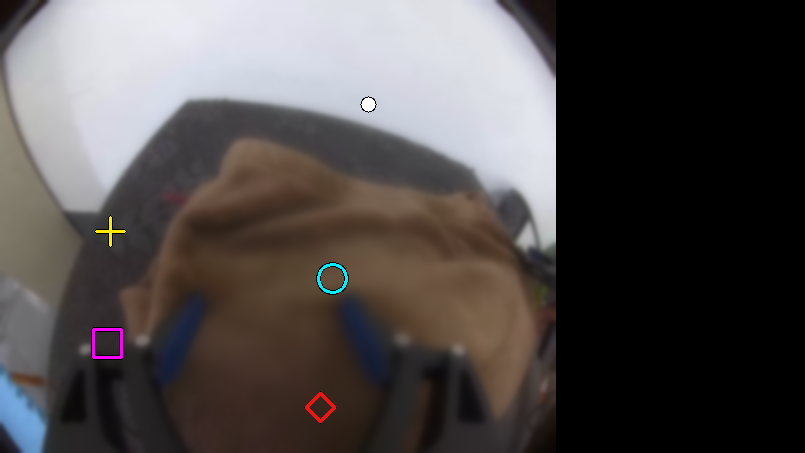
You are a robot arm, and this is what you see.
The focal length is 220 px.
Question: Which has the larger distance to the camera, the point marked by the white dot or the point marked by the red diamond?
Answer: My answer is the point marked by the white dot.

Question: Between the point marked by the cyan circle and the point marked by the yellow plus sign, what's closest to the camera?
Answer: the point marked by the cyan circle

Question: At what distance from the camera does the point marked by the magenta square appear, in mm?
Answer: The point marked by the magenta square sits about 105 mm away.

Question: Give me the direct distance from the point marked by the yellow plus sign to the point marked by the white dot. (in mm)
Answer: About 478 mm.

